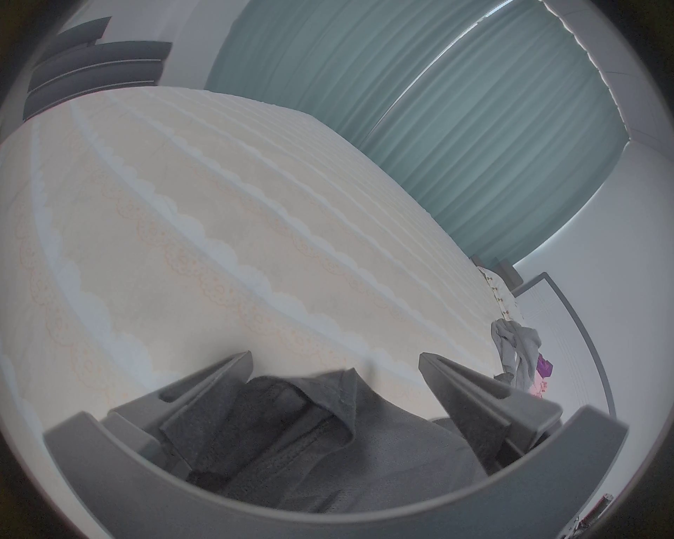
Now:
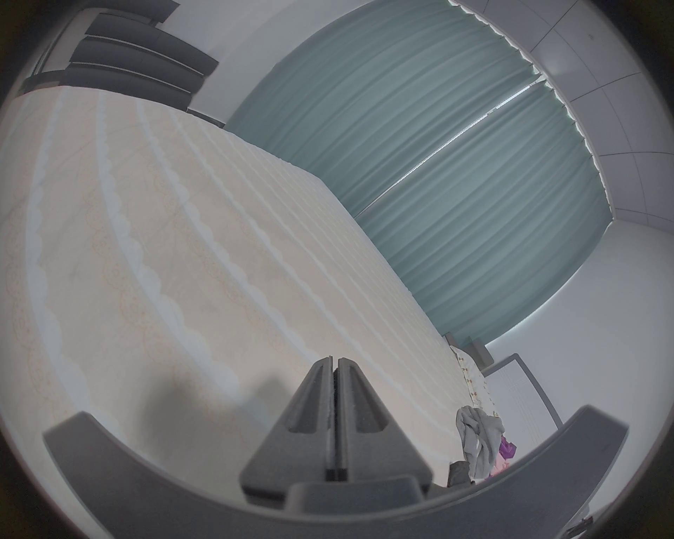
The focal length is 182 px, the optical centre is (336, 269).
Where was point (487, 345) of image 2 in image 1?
[514, 266]
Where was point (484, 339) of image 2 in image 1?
[511, 259]
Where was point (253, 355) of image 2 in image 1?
[252, 235]
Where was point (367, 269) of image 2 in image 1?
[377, 185]
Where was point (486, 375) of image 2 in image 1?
[516, 295]
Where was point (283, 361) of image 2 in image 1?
[287, 242]
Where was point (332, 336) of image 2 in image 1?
[342, 228]
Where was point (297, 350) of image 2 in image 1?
[302, 234]
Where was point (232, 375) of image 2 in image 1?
[229, 250]
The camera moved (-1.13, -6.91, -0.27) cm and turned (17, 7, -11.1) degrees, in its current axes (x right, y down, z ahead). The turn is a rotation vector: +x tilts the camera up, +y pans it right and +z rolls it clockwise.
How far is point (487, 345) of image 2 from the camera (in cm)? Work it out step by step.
Match in image 1: (514, 266)
Lens distortion: too large to triangulate
Depth by eye ≈ 134.7 cm
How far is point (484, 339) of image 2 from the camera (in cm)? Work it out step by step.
Match in image 1: (511, 259)
Lens distortion: too large to triangulate
Depth by eye ≈ 137.5 cm
